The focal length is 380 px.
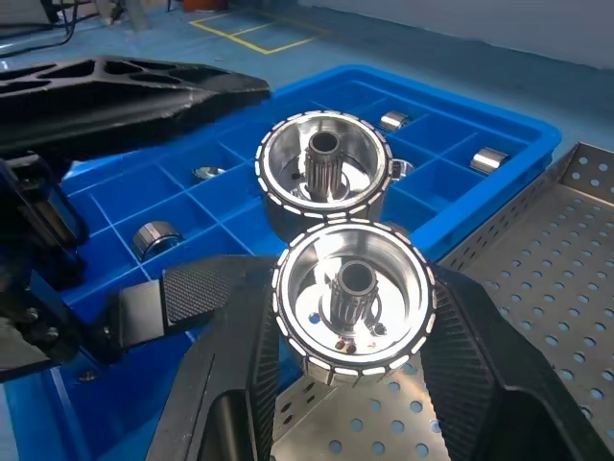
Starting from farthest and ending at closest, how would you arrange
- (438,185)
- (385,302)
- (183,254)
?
(438,185), (183,254), (385,302)

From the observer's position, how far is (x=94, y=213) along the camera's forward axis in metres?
0.281

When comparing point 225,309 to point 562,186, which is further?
point 562,186

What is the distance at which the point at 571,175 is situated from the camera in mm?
320

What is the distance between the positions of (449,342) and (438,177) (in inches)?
9.82

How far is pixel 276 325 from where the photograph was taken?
0.085 m

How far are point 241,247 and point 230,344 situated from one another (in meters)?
0.171

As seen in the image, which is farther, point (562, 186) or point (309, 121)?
point (562, 186)

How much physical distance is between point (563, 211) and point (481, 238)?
105 millimetres

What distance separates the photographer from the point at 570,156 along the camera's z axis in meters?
0.307

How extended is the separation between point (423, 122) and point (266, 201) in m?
0.280

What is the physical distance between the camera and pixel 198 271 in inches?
5.82

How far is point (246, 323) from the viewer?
0.240 ft

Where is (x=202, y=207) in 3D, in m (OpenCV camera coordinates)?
(-0.070, -0.015, 0.264)

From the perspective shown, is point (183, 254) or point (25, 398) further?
point (183, 254)

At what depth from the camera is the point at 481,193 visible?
0.786ft

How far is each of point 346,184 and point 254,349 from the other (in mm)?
56

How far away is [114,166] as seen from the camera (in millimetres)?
281

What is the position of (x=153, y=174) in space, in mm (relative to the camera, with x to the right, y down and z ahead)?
(-119, -44, 300)

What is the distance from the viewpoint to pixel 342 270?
0.081 m

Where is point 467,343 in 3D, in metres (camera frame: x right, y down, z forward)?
(0.030, 0.021, 0.069)

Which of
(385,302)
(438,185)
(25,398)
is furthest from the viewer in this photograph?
(438,185)

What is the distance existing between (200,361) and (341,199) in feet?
0.191
